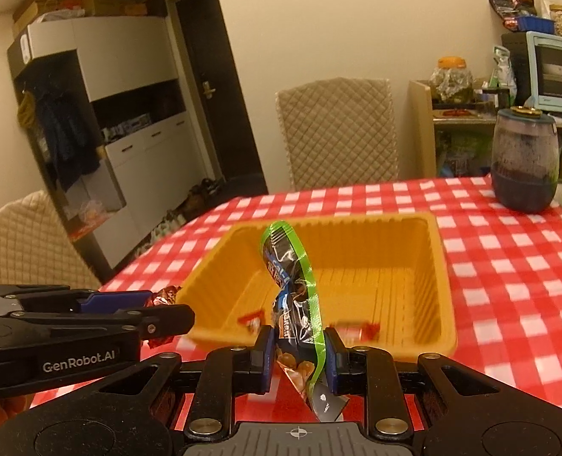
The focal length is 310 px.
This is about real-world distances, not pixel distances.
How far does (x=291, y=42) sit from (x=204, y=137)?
2153 millimetres

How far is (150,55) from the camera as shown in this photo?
245.6 centimetres

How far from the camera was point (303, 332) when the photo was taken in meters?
0.128

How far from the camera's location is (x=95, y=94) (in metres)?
1.917

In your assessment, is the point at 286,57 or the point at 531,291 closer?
the point at 531,291

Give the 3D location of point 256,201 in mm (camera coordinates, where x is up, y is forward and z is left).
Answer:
(57, 683, 54)

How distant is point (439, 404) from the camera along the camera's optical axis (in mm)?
60

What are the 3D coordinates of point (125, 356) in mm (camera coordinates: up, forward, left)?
(-53, 115, 67)

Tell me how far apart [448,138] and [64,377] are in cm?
144.3

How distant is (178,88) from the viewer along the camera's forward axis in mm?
2951

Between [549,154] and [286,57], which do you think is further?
[286,57]

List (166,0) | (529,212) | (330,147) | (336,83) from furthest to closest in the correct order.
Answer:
(166,0)
(330,147)
(336,83)
(529,212)

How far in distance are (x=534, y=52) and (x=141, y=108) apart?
2902mm

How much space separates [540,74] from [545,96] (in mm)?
81

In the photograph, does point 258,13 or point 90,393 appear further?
point 258,13

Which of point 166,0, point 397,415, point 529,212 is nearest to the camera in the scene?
point 397,415

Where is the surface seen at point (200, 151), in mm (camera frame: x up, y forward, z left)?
(818, 3243, 855)

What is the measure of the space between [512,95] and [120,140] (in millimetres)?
2486

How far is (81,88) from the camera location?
181.7cm

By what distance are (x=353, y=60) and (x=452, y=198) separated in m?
0.953

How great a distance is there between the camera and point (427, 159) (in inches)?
40.82

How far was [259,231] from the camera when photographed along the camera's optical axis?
0.436 metres

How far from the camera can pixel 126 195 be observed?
225.5cm
